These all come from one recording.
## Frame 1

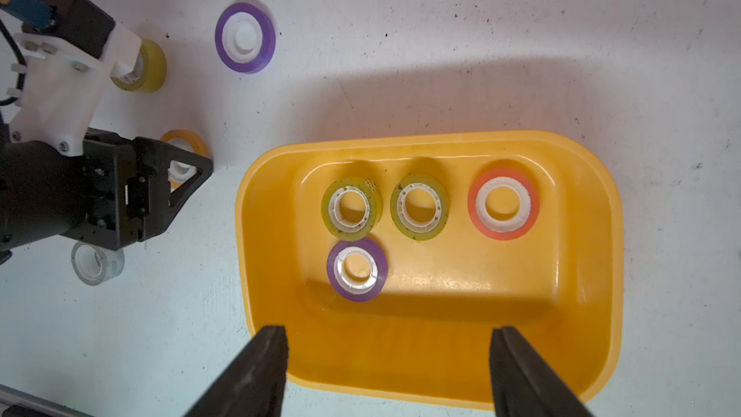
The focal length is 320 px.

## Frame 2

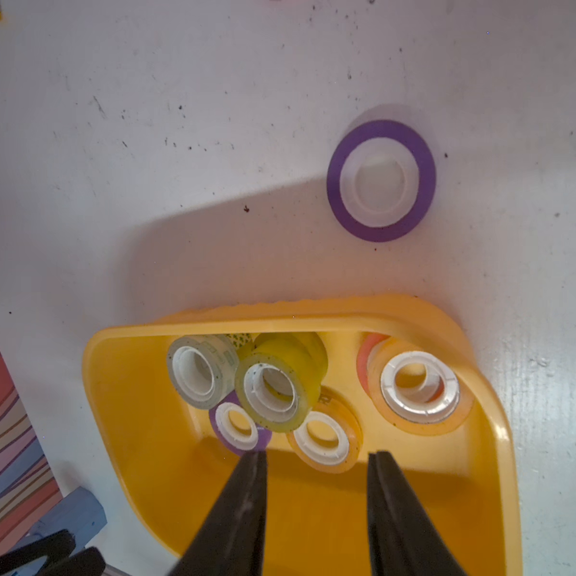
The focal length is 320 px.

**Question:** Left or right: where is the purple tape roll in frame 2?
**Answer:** right

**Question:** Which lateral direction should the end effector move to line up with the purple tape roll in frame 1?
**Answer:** left

